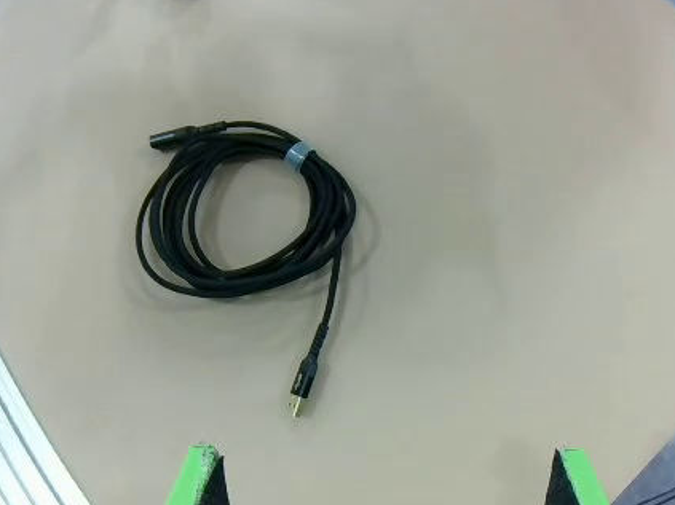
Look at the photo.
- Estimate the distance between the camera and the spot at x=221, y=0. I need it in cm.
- Around 45.8 centimetres.
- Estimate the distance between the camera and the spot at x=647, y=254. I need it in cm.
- Around 34.6 centimetres.
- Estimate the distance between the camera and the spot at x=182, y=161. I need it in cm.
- Around 39.2 centimetres.
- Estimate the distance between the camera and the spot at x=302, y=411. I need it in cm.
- Around 34.0 centimetres.
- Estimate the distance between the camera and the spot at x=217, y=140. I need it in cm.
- Around 39.4 centimetres.
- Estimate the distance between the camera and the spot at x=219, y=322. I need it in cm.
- Around 36.5 centimetres.
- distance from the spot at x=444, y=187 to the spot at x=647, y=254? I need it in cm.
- Somewhere around 14.4 centimetres.
